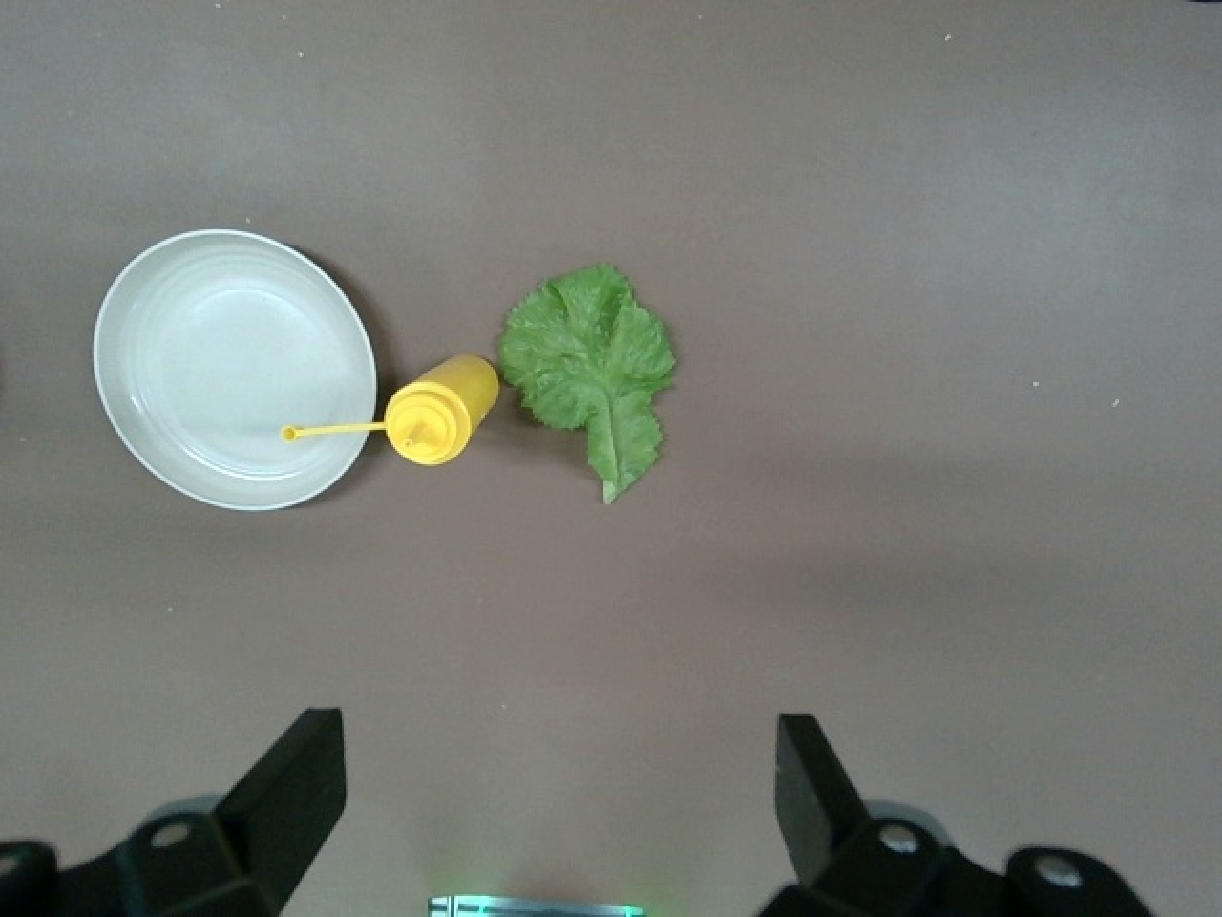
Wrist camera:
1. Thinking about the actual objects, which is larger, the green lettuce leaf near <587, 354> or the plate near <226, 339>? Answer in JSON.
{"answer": "plate"}
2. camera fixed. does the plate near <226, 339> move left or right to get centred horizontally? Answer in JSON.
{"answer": "right"}
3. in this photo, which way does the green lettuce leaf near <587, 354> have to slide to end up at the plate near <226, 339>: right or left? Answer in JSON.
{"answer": "left"}
